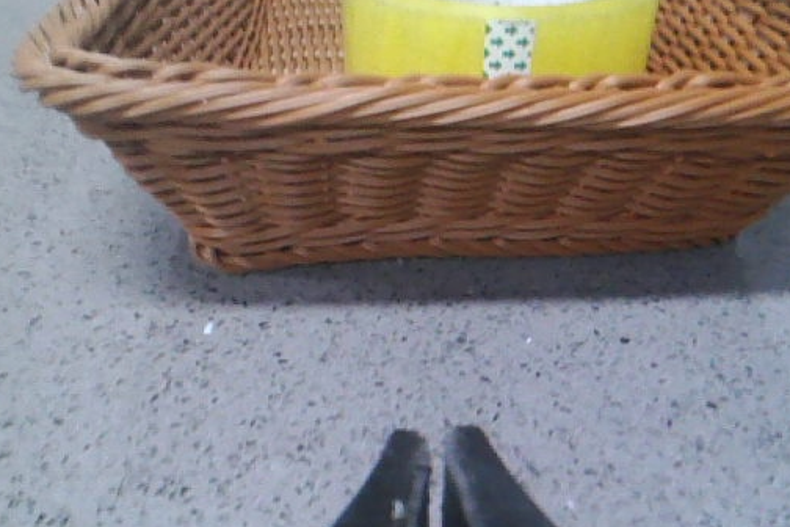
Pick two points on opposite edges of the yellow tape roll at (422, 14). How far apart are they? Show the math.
Real span ≈ 10.3 cm
Opposite edges: (344, 16), (654, 16)
Span in pixels = 654 − 344 = 310 px
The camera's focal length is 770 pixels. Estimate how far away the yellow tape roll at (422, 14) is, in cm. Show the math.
Distance = focal length × real span ÷ span in pixels = 770 × 10.3 ÷ 310 = 25.6 cm
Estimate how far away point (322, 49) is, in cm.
36.8
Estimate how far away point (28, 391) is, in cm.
19.1
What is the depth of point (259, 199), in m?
0.21
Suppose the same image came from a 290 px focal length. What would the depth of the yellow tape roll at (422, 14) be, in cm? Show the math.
Distance = focal length × real span ÷ span in pixels = 290 × 10.3 ÷ 310 = 9.6 cm
